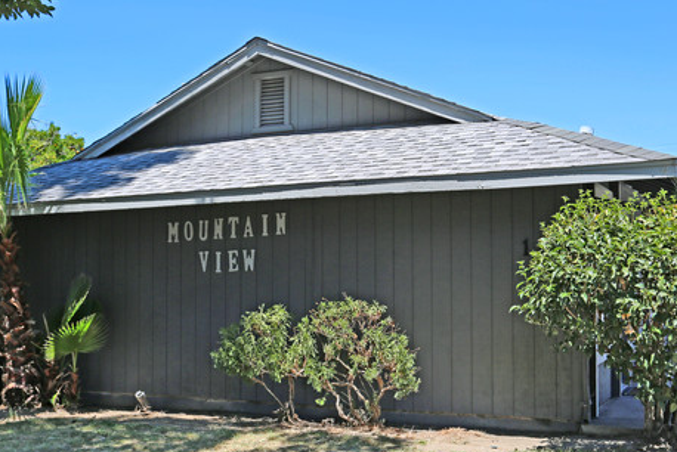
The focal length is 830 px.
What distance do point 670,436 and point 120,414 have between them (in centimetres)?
630

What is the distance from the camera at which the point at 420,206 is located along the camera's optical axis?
9179 millimetres

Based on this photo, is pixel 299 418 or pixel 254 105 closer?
pixel 299 418

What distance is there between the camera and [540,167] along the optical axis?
793 cm

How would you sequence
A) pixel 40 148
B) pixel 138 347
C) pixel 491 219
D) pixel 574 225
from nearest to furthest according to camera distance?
pixel 574 225
pixel 491 219
pixel 138 347
pixel 40 148

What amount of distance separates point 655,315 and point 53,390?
7265 mm

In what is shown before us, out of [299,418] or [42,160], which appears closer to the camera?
[299,418]

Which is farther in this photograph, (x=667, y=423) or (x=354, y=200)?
(x=354, y=200)

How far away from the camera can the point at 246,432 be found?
8.86 metres

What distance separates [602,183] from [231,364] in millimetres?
4389

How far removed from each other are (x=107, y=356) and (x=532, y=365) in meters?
5.56

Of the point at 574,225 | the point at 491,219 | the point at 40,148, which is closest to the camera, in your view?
the point at 574,225

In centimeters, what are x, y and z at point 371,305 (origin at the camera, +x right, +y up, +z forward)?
(36, -87, 923)

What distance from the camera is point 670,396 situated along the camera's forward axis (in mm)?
7141

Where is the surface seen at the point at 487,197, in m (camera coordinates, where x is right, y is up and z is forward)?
(1.56, 0.31, 8.84)

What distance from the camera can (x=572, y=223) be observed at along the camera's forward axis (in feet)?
24.5

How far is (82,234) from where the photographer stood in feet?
36.4

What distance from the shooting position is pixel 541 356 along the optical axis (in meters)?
8.54

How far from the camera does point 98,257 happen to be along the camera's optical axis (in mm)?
10981

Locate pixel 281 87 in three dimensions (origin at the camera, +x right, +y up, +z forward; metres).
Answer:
(-0.83, 2.01, 12.03)

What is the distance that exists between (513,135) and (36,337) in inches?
263

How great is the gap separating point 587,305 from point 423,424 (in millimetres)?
2639

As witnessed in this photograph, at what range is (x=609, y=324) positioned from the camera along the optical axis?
716cm
